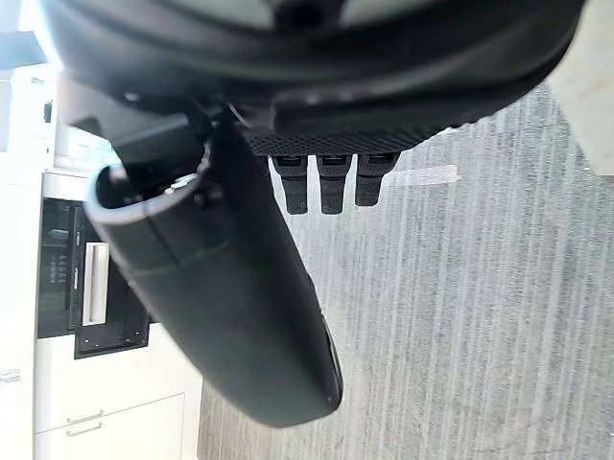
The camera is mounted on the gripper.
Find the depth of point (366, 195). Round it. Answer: approx. 15 cm
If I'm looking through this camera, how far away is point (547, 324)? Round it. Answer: approx. 54 cm
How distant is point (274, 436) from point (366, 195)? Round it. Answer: approx. 136 cm
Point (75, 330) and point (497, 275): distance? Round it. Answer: approx. 127 cm
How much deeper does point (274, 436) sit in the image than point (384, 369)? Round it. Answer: approx. 39 cm
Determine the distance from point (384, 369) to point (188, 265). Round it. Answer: approx. 87 cm
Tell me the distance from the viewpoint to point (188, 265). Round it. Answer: approx. 5 cm
